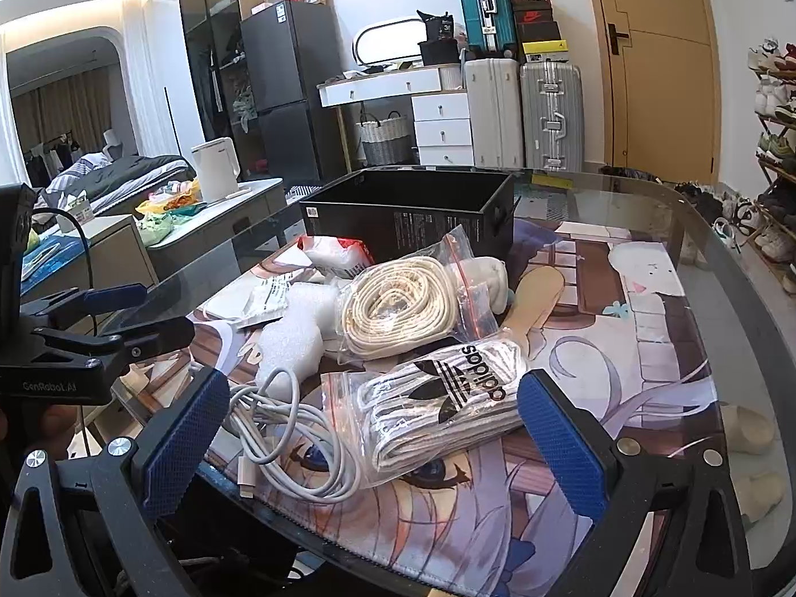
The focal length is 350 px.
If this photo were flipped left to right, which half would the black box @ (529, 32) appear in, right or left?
left
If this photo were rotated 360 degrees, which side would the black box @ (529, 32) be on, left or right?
right
